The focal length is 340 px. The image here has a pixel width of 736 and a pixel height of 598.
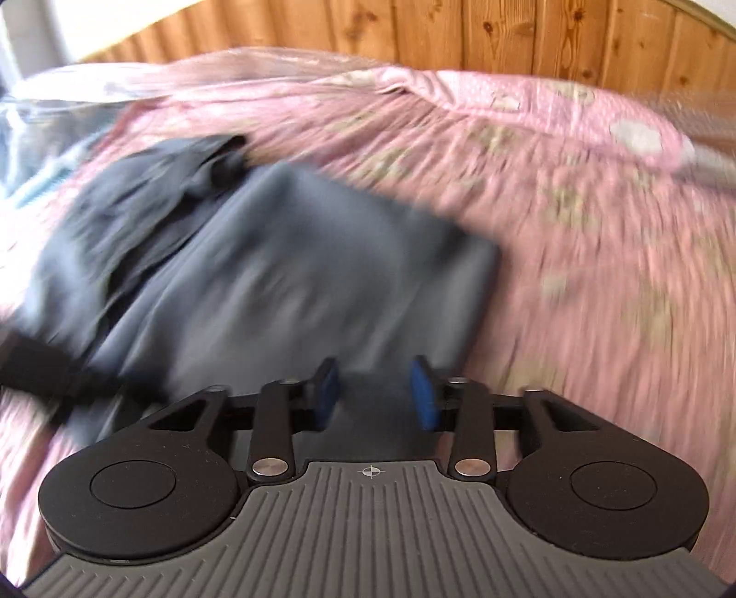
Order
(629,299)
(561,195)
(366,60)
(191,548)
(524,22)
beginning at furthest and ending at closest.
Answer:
(366,60) > (524,22) > (561,195) > (629,299) > (191,548)

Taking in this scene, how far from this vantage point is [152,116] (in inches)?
18.99

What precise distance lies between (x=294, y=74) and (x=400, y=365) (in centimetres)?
45.8

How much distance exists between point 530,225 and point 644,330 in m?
0.102

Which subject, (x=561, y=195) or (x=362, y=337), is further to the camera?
(x=561, y=195)

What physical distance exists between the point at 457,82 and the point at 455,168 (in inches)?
7.00

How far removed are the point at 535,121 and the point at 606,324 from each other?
23.5cm

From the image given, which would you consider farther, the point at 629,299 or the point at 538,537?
the point at 629,299

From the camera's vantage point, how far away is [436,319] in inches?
5.95

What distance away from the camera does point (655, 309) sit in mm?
162

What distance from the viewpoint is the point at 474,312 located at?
159 mm

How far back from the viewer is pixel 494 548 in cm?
3.7

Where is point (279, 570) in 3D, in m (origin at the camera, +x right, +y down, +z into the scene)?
(-0.012, 0.037, 0.034)

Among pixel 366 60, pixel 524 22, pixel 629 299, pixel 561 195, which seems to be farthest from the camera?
pixel 366 60

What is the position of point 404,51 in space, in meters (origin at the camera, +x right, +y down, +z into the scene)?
(0.045, -0.326, 0.385)

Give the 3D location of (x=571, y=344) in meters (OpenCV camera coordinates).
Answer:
(0.106, 0.027, 0.160)

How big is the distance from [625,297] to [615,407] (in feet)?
0.240

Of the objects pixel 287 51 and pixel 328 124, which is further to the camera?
pixel 287 51

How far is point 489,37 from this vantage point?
327mm

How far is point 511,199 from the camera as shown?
0.229m

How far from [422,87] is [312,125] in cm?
14.2

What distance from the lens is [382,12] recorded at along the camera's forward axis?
0.346 m

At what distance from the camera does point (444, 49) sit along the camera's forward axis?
36.5 centimetres
